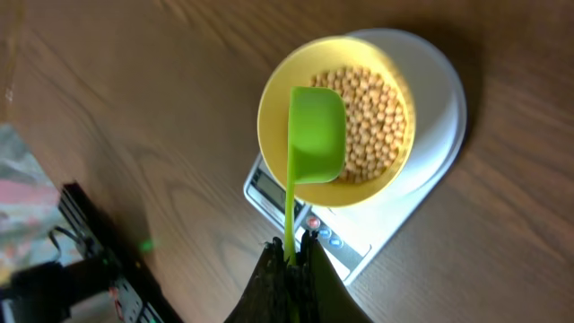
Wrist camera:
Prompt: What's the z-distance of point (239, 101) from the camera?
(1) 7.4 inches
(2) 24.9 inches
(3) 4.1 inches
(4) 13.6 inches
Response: (4) 13.6 inches

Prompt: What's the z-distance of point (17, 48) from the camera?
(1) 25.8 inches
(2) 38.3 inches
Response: (1) 25.8 inches

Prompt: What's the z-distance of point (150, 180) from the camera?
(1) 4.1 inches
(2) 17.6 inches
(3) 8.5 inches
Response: (2) 17.6 inches

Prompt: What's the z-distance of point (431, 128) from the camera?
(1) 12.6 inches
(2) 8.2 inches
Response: (2) 8.2 inches

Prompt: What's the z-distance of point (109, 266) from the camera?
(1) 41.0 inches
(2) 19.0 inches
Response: (2) 19.0 inches

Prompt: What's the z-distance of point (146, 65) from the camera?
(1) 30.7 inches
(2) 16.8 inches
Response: (2) 16.8 inches

